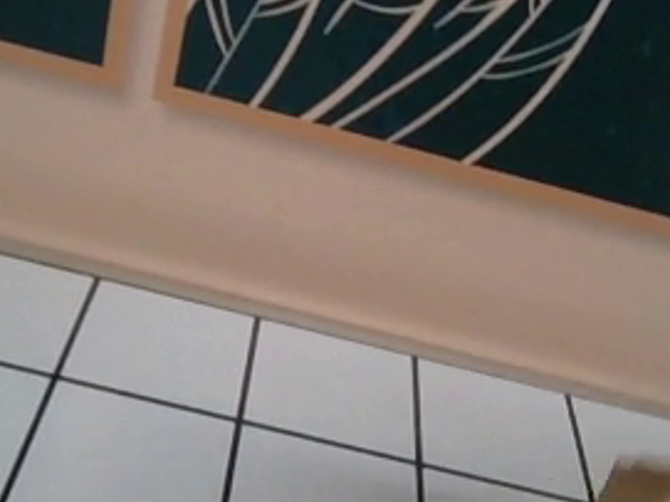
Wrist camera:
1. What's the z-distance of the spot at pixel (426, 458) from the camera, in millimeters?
526 mm
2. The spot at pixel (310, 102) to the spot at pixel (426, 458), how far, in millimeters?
212 mm
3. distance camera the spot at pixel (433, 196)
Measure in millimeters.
600 mm
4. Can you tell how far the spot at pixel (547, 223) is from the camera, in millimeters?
607 mm
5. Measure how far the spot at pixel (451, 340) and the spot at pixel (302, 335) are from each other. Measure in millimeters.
110 mm
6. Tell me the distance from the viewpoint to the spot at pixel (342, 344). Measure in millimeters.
596 mm
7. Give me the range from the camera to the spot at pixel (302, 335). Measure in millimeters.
593 mm
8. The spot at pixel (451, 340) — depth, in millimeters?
646 mm
